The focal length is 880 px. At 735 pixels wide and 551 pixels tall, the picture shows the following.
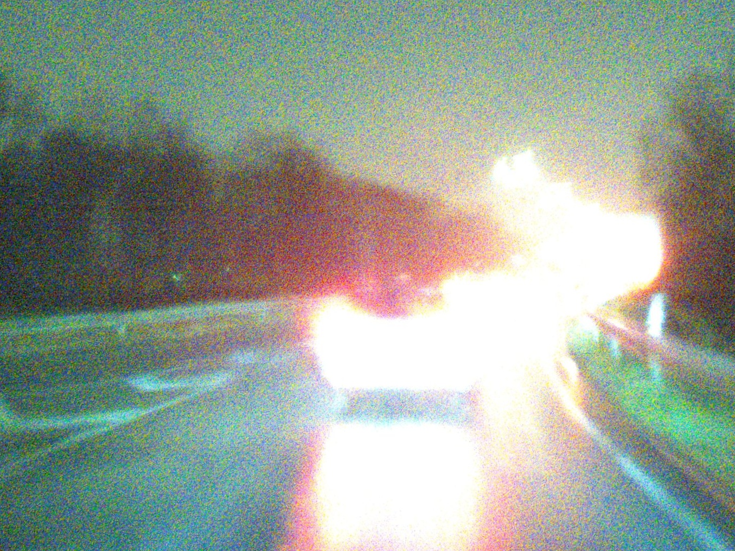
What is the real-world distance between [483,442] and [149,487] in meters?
3.24

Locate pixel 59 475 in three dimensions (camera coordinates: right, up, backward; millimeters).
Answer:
(-2381, -1479, -6833)

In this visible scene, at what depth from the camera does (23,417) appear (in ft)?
31.9

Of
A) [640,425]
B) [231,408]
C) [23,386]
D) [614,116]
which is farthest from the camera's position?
[614,116]

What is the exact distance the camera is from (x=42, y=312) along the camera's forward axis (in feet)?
62.9

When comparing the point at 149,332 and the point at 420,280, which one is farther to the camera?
the point at 149,332

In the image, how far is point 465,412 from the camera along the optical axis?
9.85m

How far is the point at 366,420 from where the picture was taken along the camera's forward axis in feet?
31.8

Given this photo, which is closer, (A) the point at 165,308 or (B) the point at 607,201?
(A) the point at 165,308

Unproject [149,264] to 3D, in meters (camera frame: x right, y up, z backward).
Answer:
(-13.47, 0.64, -54.46)

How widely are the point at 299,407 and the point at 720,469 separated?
16.8ft

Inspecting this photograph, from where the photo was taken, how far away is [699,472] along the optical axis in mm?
6897

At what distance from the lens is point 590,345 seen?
18.7m

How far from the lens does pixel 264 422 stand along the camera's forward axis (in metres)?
9.51

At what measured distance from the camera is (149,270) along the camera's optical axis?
54465 millimetres

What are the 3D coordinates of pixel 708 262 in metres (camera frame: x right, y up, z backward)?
(22.18, 0.83, -56.61)

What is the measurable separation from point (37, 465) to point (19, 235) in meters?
42.4

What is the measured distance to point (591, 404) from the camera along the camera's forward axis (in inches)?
419

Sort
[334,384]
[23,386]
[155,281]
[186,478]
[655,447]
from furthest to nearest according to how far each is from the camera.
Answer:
[155,281] → [23,386] → [334,384] → [655,447] → [186,478]

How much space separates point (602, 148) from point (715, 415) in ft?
170

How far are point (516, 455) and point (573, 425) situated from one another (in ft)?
5.35

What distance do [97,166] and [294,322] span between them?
2887 cm

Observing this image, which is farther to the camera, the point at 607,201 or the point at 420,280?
the point at 607,201
